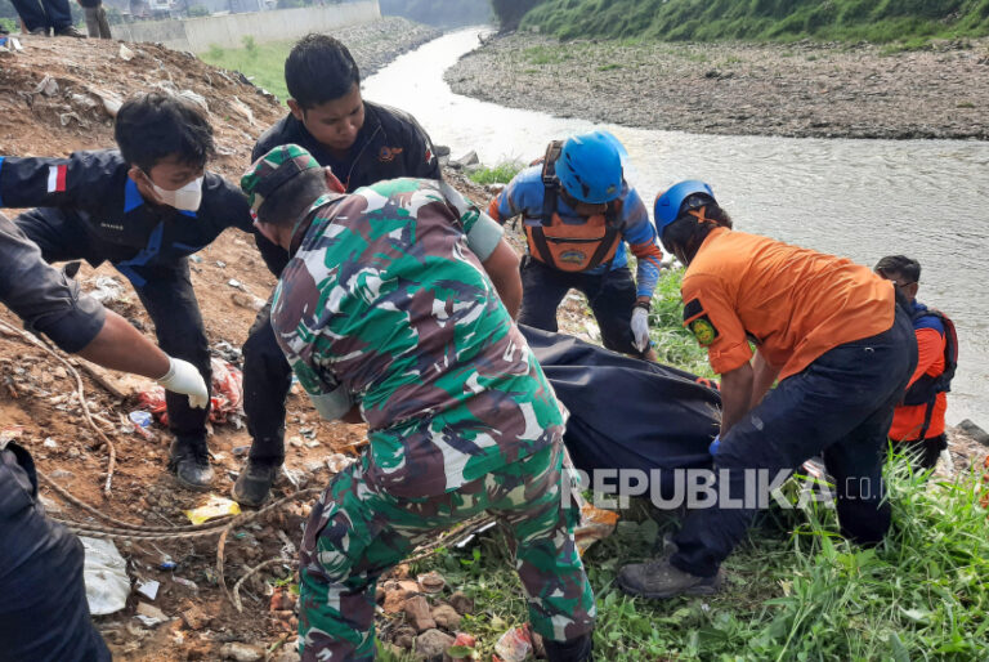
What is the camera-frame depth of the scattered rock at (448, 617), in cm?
250.8
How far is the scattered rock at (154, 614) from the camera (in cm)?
229.1
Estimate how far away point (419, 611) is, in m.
2.486
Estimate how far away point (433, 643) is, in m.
2.373
